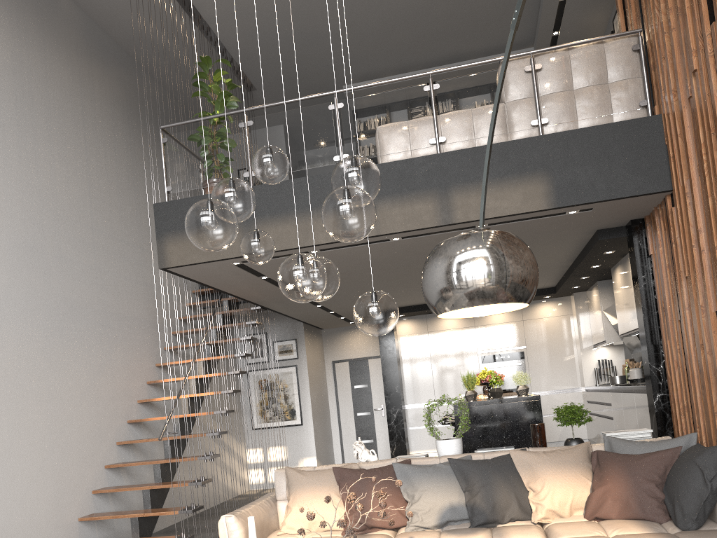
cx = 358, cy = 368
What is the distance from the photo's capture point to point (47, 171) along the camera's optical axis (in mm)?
5988

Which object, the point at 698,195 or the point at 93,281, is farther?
the point at 93,281

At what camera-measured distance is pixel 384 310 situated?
10.0ft

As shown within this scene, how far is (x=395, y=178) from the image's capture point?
5.13 metres

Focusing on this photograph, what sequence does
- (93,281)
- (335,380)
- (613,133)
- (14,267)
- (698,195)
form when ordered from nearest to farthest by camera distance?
(698,195)
(613,133)
(14,267)
(93,281)
(335,380)

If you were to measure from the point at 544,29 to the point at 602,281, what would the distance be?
3.31 metres

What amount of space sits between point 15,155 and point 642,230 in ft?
18.7

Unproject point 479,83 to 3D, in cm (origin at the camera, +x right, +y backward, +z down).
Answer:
(101, -509, -237)

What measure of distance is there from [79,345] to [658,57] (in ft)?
18.8

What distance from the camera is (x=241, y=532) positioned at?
13.2ft

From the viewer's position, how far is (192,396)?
695 centimetres

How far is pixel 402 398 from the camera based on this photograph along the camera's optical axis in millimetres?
9697

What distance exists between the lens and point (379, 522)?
4.18 meters

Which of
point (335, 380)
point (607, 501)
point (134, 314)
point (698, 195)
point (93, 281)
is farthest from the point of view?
point (335, 380)

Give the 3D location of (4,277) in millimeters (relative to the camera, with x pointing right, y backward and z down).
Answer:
(-3044, -5271, -783)

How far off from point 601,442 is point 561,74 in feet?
16.3

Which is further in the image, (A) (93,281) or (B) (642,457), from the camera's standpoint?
(A) (93,281)

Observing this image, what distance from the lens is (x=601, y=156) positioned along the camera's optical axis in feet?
15.8

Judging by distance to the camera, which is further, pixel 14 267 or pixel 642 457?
pixel 14 267

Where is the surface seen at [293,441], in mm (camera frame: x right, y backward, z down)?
(-1058, -10007, 1189)

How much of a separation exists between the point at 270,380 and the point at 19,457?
16.8ft

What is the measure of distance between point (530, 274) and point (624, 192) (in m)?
3.75

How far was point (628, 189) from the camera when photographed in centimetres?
477
